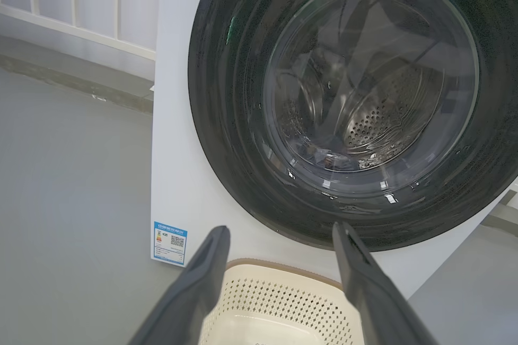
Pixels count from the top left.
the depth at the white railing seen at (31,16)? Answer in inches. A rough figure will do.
36
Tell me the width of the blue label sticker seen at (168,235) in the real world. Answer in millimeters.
66
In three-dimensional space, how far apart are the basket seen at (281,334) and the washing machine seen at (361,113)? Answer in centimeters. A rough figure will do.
45
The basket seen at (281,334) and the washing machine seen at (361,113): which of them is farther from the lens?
basket
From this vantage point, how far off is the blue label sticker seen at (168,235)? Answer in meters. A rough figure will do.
0.50
